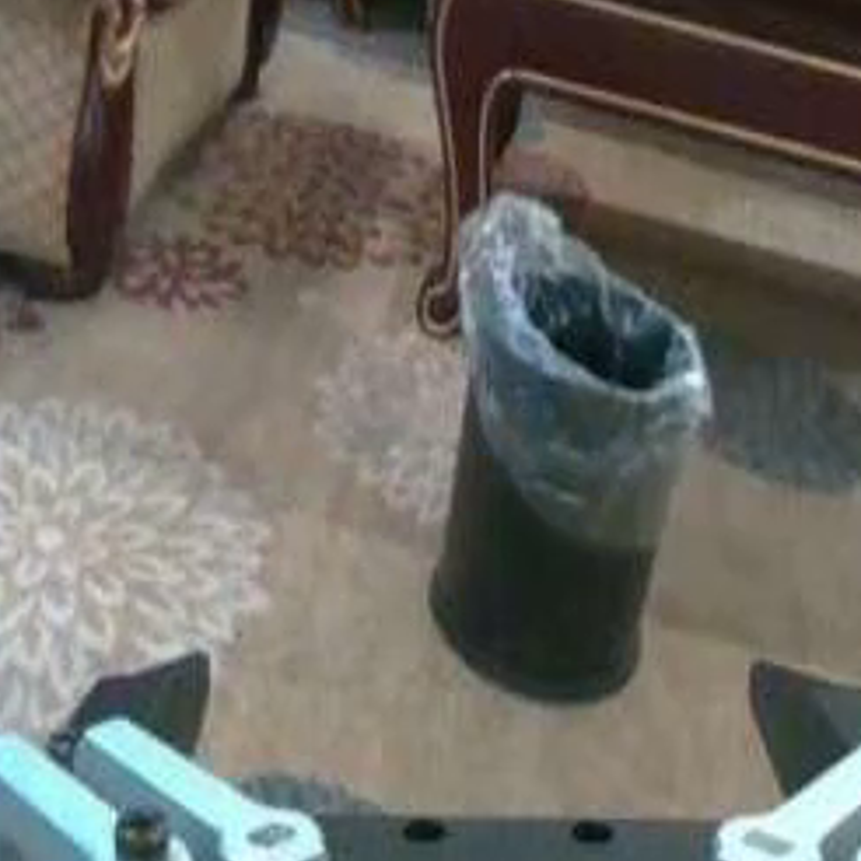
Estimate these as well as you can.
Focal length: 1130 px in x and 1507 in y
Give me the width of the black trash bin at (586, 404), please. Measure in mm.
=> 218
